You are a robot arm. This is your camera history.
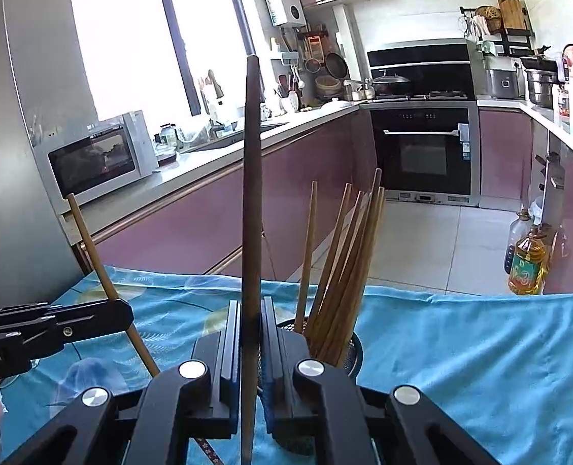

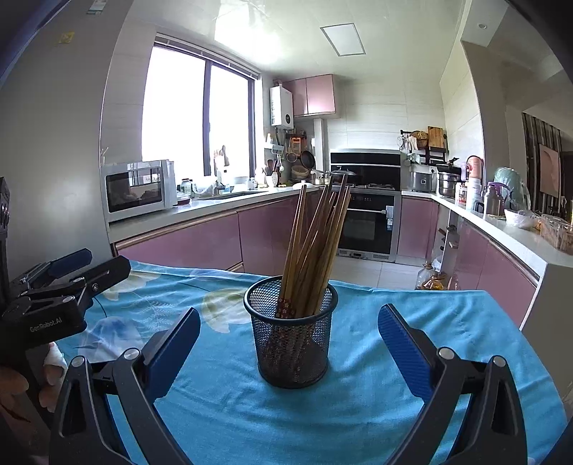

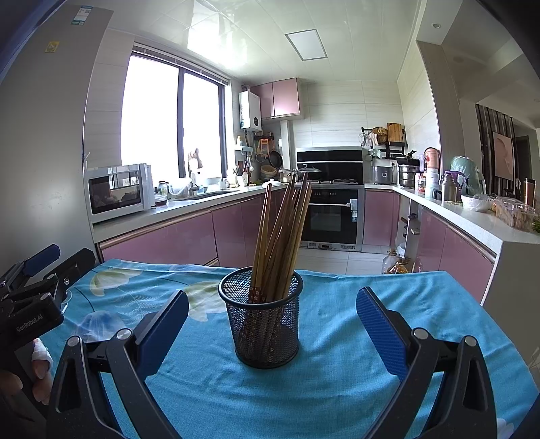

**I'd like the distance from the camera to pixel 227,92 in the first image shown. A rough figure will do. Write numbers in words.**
two hundred seven centimetres

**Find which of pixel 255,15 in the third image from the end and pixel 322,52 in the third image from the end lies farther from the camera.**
pixel 322,52 in the third image from the end

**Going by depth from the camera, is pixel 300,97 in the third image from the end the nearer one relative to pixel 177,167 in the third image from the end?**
no

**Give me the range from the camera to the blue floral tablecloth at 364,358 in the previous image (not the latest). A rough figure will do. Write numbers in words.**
twenty-three centimetres

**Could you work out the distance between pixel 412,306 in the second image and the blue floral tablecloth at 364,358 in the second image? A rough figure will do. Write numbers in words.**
fifteen centimetres

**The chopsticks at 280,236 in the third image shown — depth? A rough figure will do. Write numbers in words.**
twenty-five centimetres

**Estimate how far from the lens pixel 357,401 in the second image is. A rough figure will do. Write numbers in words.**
seventeen centimetres

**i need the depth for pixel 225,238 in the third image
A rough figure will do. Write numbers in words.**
one hundred thirty-eight centimetres

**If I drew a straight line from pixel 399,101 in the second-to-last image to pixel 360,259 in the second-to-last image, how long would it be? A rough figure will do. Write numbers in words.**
two hundred nine centimetres

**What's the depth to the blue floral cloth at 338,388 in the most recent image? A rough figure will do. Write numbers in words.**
sixteen centimetres

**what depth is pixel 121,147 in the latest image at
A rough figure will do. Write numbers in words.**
one hundred six centimetres

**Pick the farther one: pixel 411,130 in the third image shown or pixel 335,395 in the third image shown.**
pixel 411,130 in the third image shown

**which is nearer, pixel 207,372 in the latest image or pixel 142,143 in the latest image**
pixel 207,372 in the latest image

